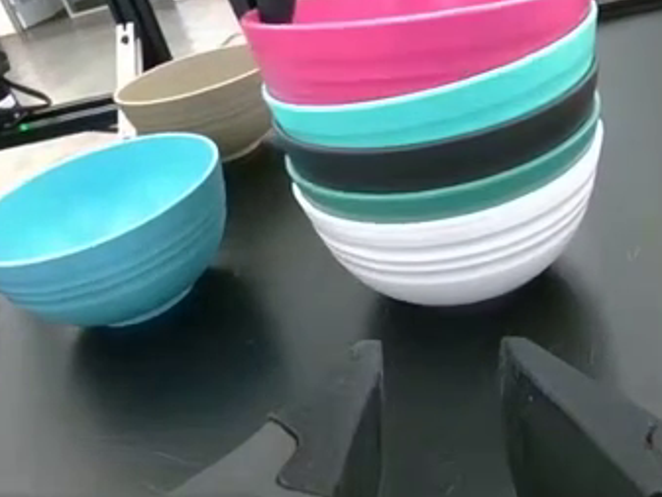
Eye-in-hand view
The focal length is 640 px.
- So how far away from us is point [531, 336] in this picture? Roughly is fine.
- 0.29 m
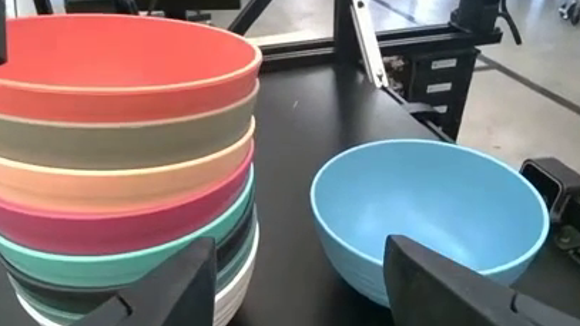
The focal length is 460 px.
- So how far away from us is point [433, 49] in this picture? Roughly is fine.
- 0.78 m
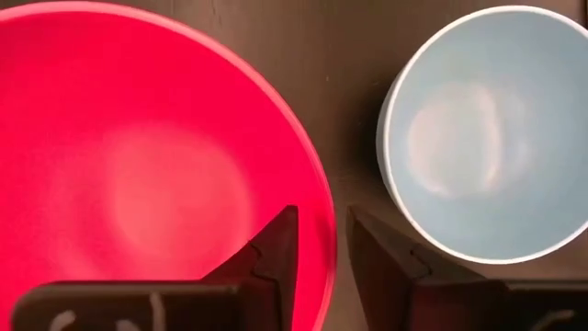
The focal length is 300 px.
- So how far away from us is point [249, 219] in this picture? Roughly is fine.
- 0.15 m
